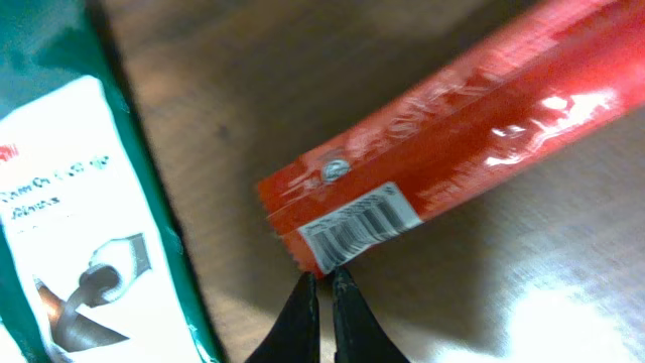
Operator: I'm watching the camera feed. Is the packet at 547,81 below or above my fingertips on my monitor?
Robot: above
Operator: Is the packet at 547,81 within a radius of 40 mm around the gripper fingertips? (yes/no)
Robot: no
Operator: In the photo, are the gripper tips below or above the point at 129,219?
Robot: below
